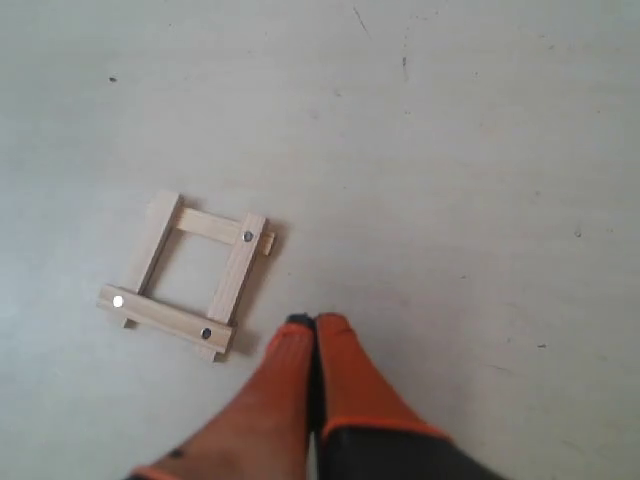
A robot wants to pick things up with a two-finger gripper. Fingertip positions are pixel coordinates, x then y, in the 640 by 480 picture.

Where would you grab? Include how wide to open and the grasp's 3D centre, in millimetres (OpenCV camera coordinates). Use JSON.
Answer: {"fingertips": [[146, 342], [175, 290]], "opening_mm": 43, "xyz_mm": [-119, 73, 373]}

